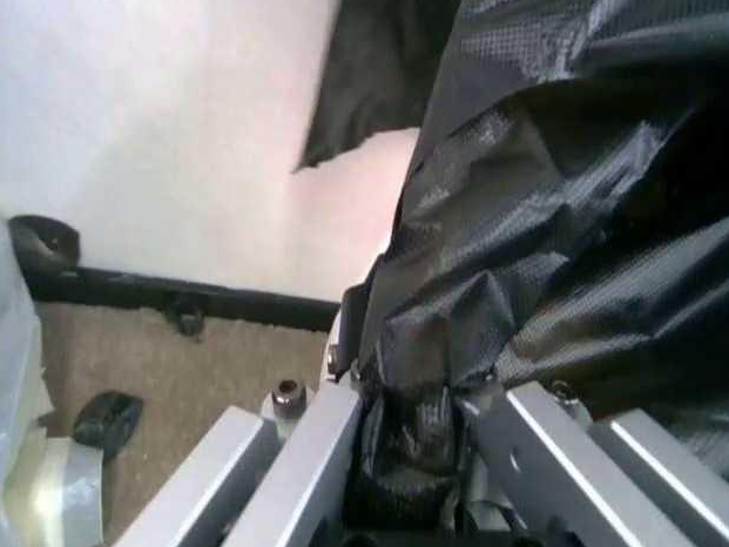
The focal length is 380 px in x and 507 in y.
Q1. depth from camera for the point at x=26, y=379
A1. 357 mm

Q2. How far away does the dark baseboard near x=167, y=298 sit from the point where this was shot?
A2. 507 mm

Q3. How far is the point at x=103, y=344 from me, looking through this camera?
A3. 475 mm

